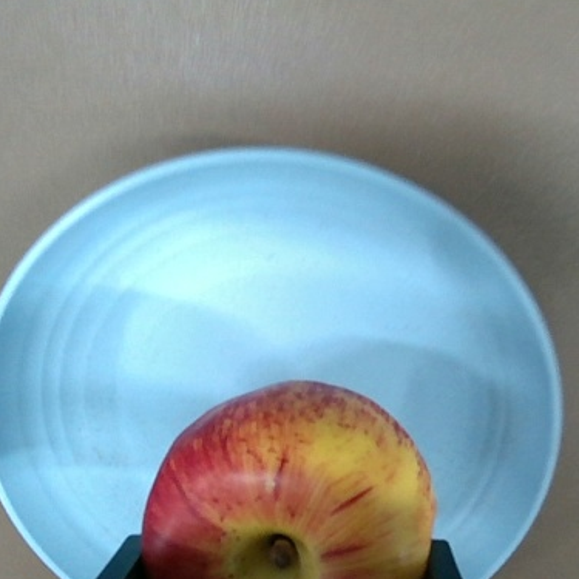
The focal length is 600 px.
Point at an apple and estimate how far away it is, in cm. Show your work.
Pixel: (291, 511)
Opposite edges: (145, 507), (426, 559)
Apparent size = √((426 − 145)² + (559 − 507)²) = 286 px
True size ≈ 6.6 cm
Depth = focal length × true size ÷ apparent size = 600 × 6.6 ÷ 286 = 13.8 cm
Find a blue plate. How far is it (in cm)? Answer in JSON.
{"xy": [221, 275], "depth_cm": 20.2}
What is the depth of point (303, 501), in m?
0.127
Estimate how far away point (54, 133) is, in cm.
19.0
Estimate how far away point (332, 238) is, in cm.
19.5
